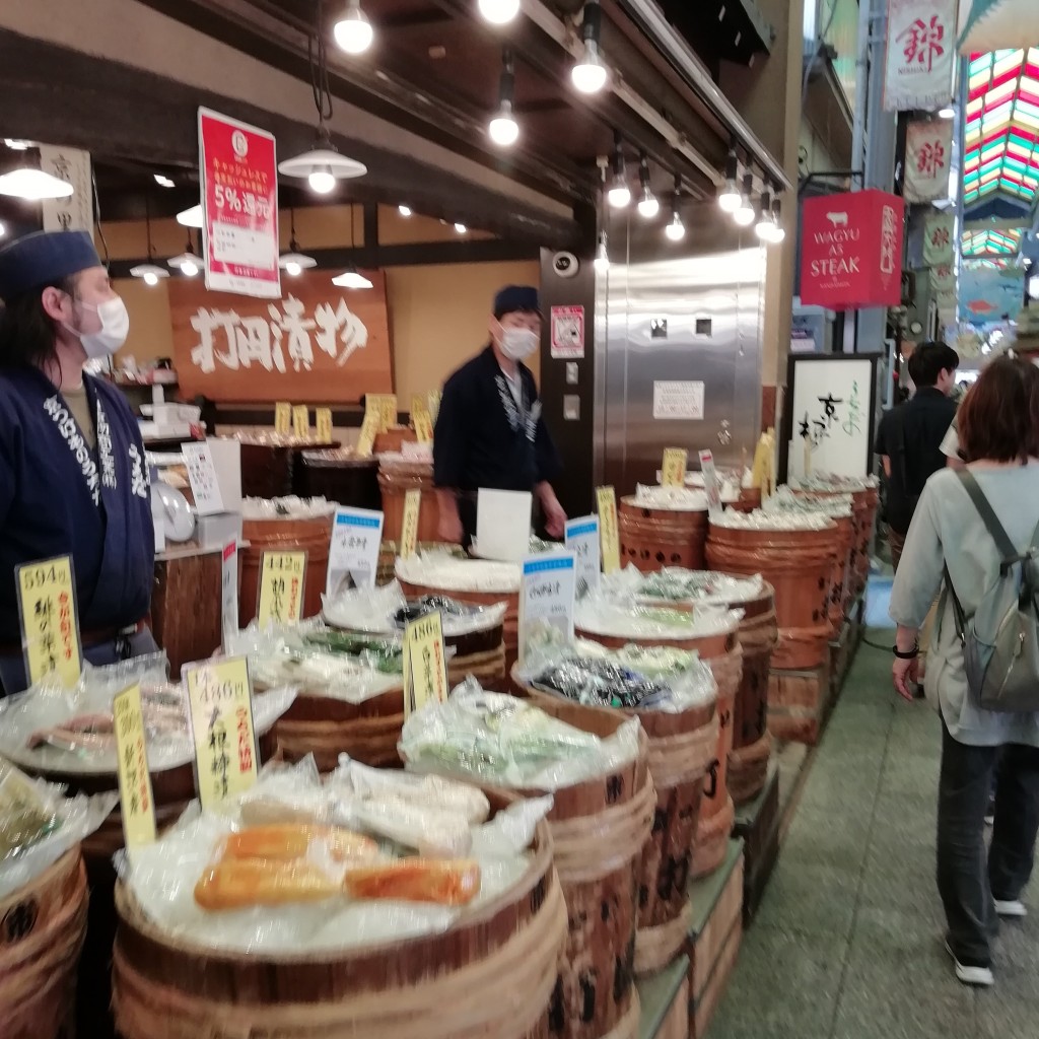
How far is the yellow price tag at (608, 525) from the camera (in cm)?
344.4
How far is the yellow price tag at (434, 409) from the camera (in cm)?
893.8
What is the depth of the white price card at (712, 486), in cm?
439.1
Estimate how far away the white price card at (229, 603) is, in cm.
277.3
